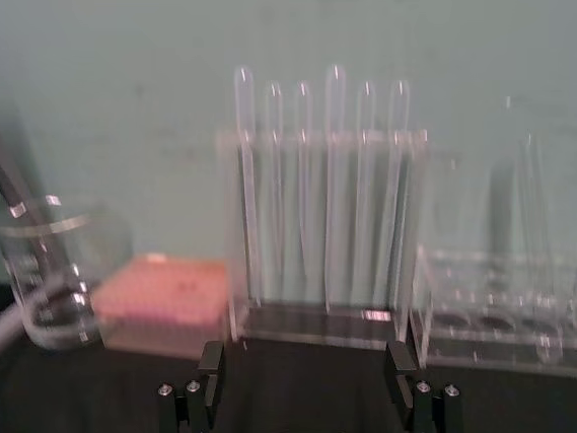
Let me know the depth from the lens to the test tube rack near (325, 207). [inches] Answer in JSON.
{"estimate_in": 14.6}
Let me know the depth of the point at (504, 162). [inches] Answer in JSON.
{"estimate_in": 13.4}
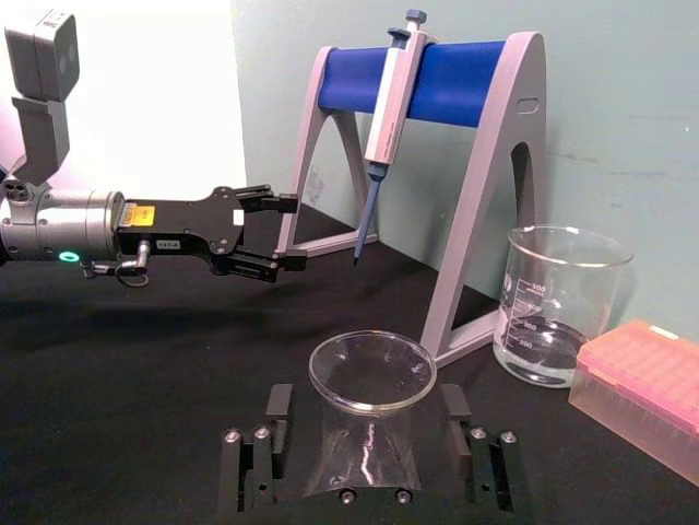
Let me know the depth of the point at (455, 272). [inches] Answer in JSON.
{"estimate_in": 14.0}
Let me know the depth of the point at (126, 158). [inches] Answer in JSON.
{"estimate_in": 37.2}
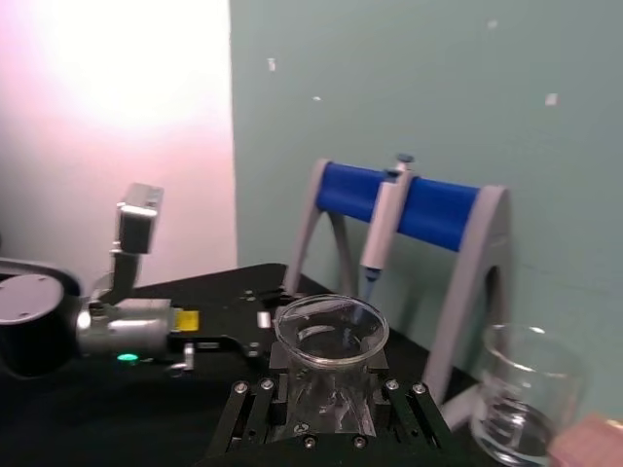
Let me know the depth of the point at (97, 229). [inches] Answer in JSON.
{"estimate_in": 37.5}
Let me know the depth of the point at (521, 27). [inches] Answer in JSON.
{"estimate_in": 16.1}
